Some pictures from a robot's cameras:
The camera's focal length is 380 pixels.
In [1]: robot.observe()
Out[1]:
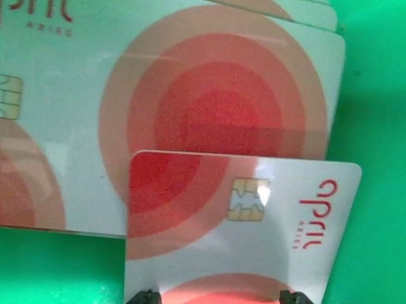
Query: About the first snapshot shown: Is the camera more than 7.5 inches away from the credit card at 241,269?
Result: nope
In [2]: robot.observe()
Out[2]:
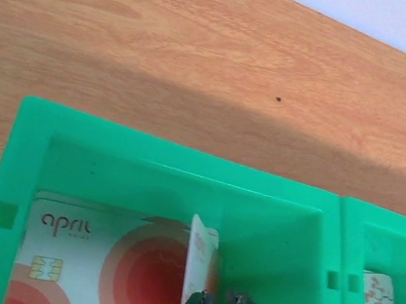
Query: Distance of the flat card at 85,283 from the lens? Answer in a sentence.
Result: The camera is separated from the flat card at 85,283 by 6.1 inches.
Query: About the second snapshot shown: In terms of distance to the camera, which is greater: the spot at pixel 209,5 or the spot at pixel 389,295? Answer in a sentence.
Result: Depth comparison of the spot at pixel 209,5 and the spot at pixel 389,295: the farther is the spot at pixel 209,5.
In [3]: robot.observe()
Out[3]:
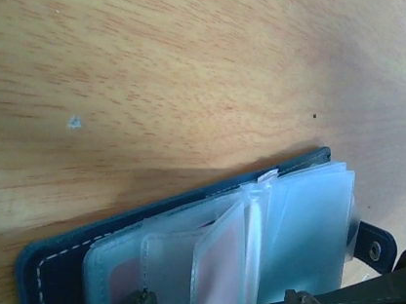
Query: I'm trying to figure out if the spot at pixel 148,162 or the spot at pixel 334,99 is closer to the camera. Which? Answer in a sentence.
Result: From the camera's viewpoint, the closer of the spot at pixel 148,162 and the spot at pixel 334,99 is the spot at pixel 148,162.
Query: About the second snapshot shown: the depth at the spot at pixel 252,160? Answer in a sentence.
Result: The camera's distance to the spot at pixel 252,160 comes out to 9.5 inches.
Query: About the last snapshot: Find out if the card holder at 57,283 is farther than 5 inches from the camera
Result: nope
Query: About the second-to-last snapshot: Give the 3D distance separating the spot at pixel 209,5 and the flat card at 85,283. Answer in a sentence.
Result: The real-world distance between the spot at pixel 209,5 and the flat card at 85,283 is approximately 7.8 inches.
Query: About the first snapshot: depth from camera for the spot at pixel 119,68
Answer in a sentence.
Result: The camera is separated from the spot at pixel 119,68 by 3.3 inches.
